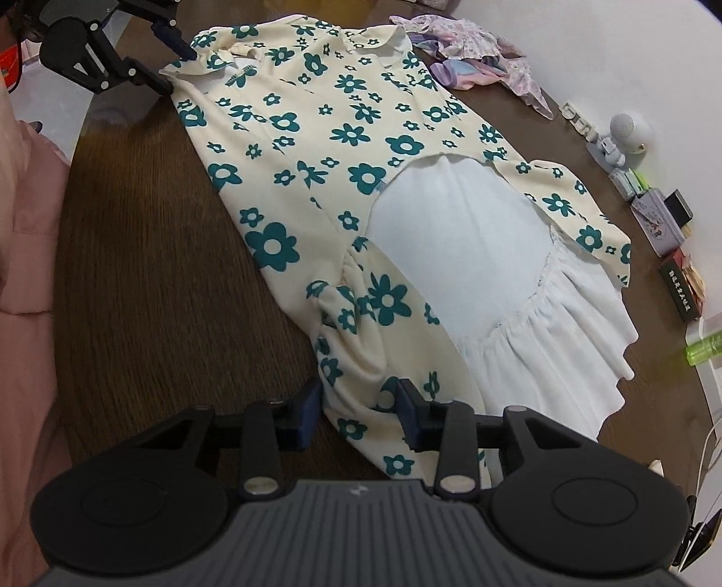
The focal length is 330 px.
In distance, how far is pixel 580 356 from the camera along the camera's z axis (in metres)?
0.23

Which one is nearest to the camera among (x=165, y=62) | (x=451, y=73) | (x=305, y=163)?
(x=305, y=163)

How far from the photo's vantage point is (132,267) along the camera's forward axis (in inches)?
6.58

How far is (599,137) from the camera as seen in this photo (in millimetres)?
462

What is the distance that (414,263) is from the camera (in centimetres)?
22.0

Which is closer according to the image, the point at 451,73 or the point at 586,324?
the point at 586,324

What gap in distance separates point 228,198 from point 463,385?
0.585ft

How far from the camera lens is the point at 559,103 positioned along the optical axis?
1.774ft

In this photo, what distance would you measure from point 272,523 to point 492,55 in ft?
1.96

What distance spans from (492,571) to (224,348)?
0.16 metres

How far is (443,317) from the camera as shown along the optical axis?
20.8 cm

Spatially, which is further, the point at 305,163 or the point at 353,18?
the point at 353,18

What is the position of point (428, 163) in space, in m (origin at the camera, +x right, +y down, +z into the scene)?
(0.058, -0.118, 0.266)

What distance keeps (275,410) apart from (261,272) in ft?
0.37

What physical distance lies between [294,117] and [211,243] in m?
0.14

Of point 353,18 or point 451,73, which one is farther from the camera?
point 353,18

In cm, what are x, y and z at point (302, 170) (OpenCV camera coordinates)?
(-4.0, -9.3, 22.2)

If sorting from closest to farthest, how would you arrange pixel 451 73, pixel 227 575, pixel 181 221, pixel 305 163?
pixel 227 575, pixel 181 221, pixel 305 163, pixel 451 73

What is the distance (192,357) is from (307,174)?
0.467 feet

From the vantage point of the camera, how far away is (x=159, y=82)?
215 mm

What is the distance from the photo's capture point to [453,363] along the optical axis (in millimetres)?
170

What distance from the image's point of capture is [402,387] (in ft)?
0.40

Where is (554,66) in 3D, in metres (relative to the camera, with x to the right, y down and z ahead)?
(0.429, -0.521, 0.513)
